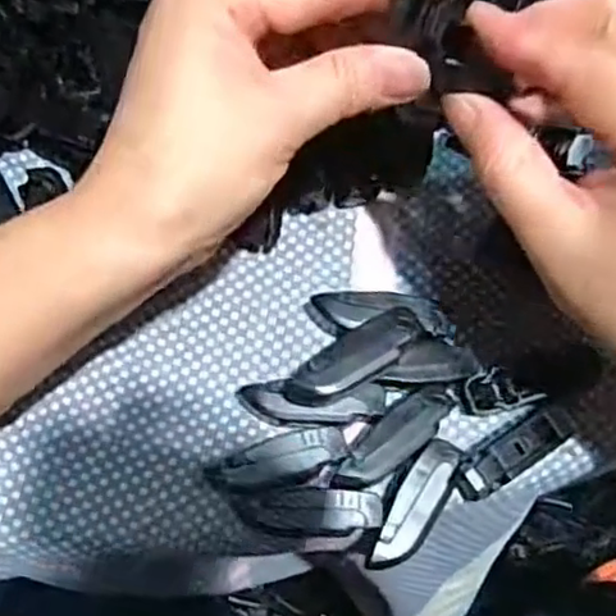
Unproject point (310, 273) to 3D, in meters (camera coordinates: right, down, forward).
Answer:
(0.001, -0.014, 0.339)

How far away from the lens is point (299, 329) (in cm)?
33.1

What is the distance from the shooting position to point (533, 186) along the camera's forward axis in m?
0.242

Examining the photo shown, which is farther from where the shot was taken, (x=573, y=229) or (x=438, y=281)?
(x=438, y=281)

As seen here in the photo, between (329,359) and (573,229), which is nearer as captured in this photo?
(573,229)

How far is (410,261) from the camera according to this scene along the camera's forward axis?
1.127 ft

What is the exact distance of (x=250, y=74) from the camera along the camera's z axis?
23.0cm

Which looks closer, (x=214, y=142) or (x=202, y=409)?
(x=214, y=142)

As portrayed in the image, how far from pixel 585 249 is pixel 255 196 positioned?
9.7 cm

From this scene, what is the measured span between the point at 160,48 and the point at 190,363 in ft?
0.444

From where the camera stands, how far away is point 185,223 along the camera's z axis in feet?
0.744

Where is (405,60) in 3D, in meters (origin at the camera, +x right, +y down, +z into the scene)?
(0.028, -0.072, 0.240)

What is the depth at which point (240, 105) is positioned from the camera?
22.8 cm

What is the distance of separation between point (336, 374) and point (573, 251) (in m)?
0.098

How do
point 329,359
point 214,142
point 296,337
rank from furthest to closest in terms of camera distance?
point 296,337 → point 329,359 → point 214,142

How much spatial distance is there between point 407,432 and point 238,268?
0.324 feet

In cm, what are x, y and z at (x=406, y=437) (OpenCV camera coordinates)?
(3.8, 5.0, 30.5)

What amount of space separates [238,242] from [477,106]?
124 mm

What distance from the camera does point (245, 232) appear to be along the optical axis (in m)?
0.339

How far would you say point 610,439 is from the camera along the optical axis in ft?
1.062

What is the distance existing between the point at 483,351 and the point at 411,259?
50mm

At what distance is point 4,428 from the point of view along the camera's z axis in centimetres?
30.7

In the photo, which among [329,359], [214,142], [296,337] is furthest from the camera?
[296,337]
